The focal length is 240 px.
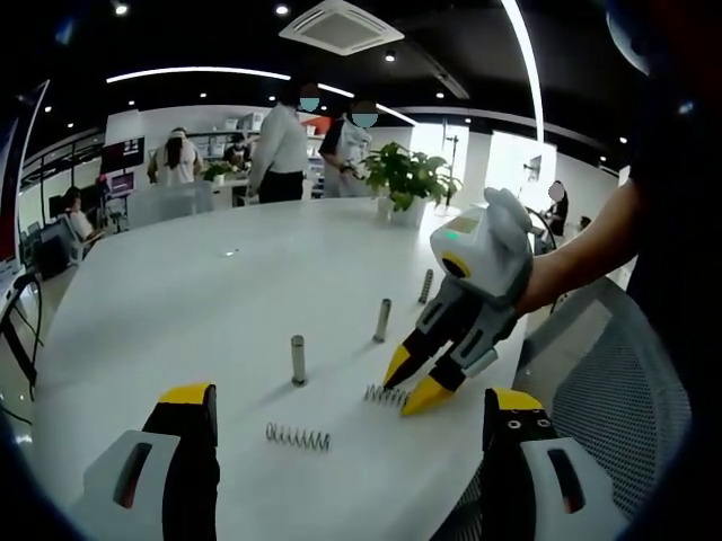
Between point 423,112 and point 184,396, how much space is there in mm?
6087

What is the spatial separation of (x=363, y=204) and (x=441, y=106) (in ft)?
14.90

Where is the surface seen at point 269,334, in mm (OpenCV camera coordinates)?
(-111, 68, 281)

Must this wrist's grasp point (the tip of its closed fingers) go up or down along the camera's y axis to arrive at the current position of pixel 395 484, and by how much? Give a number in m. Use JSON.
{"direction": "down", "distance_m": 0.099}

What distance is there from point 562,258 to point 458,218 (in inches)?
4.72

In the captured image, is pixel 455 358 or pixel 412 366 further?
pixel 412 366

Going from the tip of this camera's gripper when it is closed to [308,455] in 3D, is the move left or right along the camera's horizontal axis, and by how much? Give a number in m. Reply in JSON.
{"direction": "left", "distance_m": 0.042}

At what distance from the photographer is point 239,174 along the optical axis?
280.4cm

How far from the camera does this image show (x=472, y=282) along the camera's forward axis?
170 millimetres

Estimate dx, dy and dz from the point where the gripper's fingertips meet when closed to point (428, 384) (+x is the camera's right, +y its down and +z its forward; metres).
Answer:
(0.057, 0.030, 0.067)

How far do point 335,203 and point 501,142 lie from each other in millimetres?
4577

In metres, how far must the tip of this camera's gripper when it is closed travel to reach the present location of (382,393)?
0.12

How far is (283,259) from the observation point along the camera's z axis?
49.5 centimetres

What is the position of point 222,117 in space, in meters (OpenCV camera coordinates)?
(-2.686, -3.252, 3.396)

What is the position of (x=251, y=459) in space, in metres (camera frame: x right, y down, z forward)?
(-0.084, 0.142, 0.136)

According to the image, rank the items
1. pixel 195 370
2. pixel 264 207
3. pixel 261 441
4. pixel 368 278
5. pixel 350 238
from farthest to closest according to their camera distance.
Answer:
1. pixel 264 207
2. pixel 350 238
3. pixel 368 278
4. pixel 195 370
5. pixel 261 441

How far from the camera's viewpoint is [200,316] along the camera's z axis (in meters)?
0.29

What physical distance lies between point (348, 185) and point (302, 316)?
55.87 inches

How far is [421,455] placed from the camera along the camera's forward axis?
0.16m

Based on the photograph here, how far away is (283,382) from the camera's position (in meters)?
0.22

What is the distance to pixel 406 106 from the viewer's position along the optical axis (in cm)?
433.2

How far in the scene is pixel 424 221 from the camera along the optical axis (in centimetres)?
107.5

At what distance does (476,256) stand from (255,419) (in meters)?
0.22

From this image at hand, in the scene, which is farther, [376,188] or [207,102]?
[207,102]

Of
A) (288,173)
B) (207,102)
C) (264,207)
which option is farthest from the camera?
(207,102)

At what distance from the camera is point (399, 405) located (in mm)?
207

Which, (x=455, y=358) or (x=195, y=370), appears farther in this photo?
(x=195, y=370)
